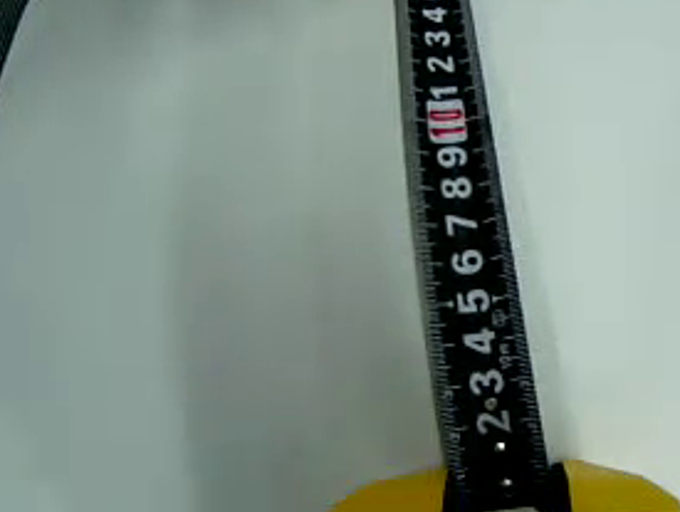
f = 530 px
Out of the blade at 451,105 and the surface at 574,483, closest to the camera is the surface at 574,483.
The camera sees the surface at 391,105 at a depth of 15.7 cm.
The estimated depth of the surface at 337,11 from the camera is 17.5 cm.
